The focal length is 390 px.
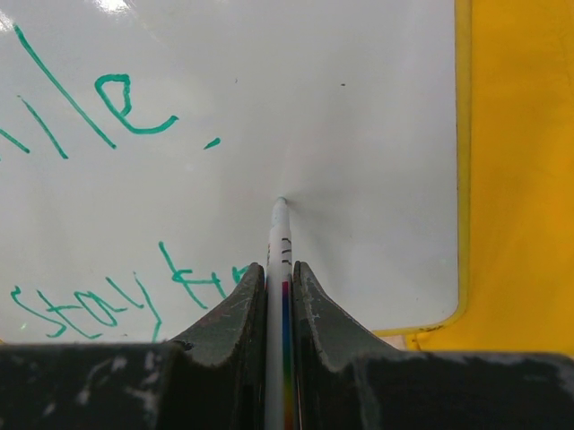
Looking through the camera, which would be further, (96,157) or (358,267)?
(358,267)

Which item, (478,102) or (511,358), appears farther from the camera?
(478,102)

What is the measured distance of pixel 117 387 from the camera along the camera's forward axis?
0.104 feet

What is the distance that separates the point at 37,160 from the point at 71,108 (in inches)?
1.63

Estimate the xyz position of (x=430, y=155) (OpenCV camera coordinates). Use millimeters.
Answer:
(69, -28, 184)

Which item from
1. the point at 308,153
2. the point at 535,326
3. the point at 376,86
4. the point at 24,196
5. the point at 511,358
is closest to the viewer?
the point at 511,358

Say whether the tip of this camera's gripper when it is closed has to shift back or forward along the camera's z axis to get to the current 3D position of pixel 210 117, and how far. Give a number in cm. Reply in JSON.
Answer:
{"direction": "forward", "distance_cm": 3.3}

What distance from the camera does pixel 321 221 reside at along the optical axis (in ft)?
0.703

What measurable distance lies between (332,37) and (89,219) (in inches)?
6.66

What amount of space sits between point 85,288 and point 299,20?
22.2cm

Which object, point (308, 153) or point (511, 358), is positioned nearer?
point (511, 358)

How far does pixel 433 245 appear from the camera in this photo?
0.713 ft

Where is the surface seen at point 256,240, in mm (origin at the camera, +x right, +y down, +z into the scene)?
(-18, 15, 226)

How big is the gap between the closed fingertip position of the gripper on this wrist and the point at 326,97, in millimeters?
79

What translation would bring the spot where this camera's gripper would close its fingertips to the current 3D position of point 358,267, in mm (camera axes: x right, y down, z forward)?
(45, 10, 84)

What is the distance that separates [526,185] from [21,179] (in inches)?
12.06

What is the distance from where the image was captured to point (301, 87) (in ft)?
0.556

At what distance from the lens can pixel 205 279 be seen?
0.251m

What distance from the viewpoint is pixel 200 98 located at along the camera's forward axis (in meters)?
0.177

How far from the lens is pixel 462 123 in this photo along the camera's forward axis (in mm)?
172

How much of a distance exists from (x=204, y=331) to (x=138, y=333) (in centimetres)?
24.4

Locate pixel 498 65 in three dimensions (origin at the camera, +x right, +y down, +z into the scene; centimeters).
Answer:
(14.6, -10.3, 26.3)

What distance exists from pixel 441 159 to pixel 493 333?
0.446 feet

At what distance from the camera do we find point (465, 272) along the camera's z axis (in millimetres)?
228

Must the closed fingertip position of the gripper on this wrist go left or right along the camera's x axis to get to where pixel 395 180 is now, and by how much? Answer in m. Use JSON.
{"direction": "right", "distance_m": 0.056}

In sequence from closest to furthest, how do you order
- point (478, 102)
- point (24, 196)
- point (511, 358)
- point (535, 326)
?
point (511, 358) → point (24, 196) → point (535, 326) → point (478, 102)

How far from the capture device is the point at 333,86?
168mm
